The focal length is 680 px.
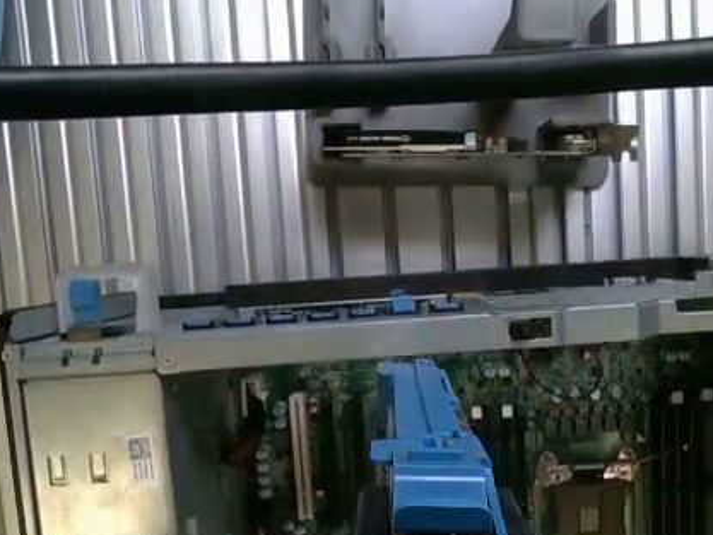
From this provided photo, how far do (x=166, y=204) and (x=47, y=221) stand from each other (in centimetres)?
8.7

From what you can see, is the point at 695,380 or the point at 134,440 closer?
the point at 134,440

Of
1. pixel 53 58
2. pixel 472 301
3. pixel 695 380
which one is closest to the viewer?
pixel 472 301

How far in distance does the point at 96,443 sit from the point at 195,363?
63mm

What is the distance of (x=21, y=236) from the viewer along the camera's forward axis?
483mm

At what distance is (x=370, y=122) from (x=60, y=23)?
22.4 centimetres

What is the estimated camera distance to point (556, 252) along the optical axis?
1.548 ft

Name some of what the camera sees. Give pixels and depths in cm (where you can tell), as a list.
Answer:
- black cable [385,76]
- motherboard [590,419]: 45.1 cm

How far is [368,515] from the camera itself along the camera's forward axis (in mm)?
131

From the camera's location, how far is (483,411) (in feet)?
1.478

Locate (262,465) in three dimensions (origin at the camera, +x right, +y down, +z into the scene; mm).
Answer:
(-65, 137, 457)

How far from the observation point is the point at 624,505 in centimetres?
45.3

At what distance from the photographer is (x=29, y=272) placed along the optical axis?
482 millimetres

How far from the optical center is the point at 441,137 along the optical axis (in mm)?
398

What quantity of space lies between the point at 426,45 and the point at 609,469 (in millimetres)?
318

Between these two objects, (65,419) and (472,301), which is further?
(472,301)

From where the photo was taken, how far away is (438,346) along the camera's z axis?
1.005 feet

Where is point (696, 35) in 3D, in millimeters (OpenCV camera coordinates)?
(235, -160, 466)
